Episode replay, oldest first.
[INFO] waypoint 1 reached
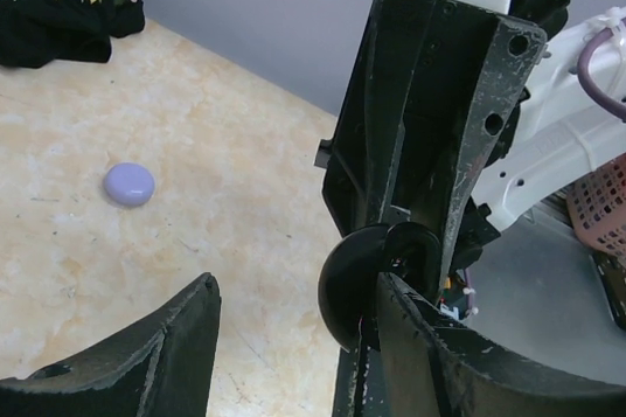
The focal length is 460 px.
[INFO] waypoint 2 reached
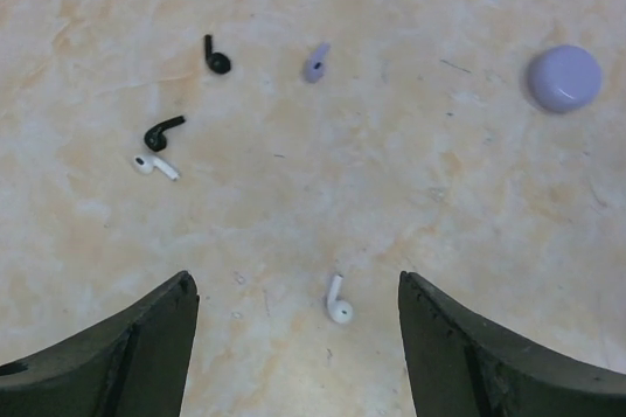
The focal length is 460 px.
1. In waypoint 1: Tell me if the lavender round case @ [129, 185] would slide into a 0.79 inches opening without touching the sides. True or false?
false
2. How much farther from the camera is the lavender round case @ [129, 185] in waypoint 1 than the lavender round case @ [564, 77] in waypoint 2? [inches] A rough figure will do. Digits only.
5
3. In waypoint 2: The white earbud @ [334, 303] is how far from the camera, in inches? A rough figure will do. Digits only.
12
